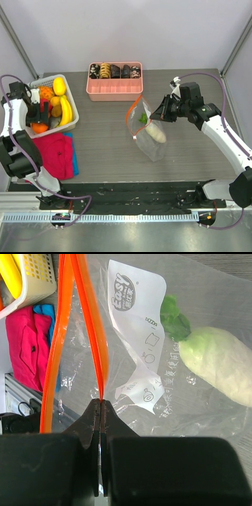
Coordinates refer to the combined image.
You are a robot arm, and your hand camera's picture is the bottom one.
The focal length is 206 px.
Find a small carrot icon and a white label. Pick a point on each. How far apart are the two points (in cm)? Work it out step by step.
Small carrot icon: pixel (149, 321), depth ≈ 35.5 cm
White label: pixel (141, 343), depth ≈ 37.4 cm
Gap in the image plane ≈ 3.7 cm
Depth gap = 37.4 − 35.5 = 1.9 cm
Total distance = √(gap in the image plane² + depth gap²) = √(3.7² + 1.9²) = 4.2 cm
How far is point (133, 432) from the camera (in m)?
0.087
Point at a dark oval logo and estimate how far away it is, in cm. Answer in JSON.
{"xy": [124, 291], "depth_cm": 37.7}
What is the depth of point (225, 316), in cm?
27.4
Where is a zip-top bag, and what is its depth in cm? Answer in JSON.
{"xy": [199, 311], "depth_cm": 29.5}
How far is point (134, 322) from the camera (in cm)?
37.6
